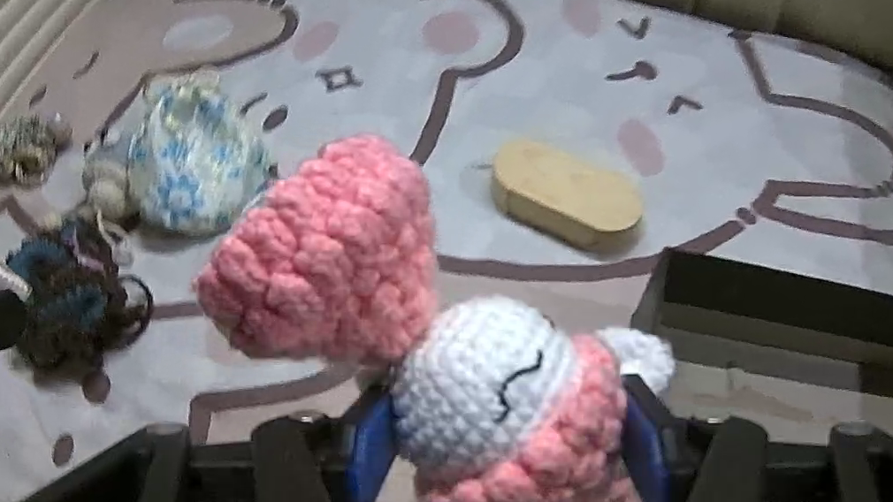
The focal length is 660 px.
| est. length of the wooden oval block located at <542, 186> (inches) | 3.5 |
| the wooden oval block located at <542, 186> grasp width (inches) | 1.9 |
